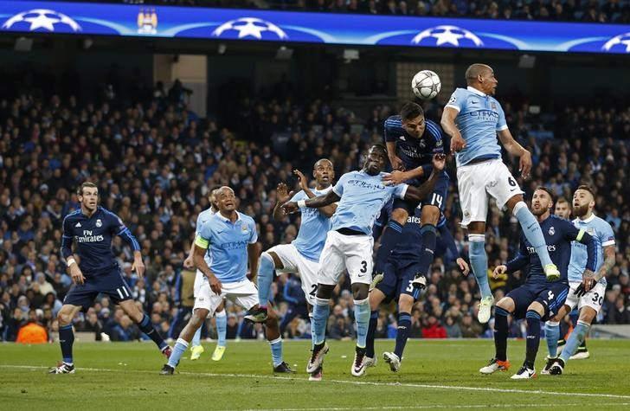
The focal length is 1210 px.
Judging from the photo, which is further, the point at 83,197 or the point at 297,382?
the point at 83,197

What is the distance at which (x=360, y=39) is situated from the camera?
35.0 meters

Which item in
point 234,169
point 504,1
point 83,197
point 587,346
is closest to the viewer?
point 83,197

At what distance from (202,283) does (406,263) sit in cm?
330

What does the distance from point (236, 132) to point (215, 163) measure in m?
4.34

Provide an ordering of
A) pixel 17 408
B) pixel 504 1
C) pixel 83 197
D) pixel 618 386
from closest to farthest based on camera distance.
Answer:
pixel 17 408
pixel 618 386
pixel 83 197
pixel 504 1

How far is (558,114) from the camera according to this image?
134 ft

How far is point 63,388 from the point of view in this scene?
42.2ft

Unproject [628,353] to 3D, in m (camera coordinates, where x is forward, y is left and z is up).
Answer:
(20.55, -5.35, -2.52)

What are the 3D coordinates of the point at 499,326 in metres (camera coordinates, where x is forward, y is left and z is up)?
(14.28, -2.19, -1.44)

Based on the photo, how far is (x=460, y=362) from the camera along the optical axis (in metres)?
18.0

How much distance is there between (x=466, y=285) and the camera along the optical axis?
29.9 meters

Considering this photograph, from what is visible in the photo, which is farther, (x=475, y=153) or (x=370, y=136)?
(x=370, y=136)

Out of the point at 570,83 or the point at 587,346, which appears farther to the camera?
the point at 570,83

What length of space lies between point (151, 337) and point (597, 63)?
106ft

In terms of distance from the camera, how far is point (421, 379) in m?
13.9

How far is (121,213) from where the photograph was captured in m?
28.8

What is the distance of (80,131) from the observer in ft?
105

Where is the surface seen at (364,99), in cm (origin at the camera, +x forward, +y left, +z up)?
(4081, -168, 360)

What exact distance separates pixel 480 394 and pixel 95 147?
21.2 m

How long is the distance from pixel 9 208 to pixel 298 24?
33.8 feet

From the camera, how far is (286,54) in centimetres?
3884

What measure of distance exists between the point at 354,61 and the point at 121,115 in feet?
34.3
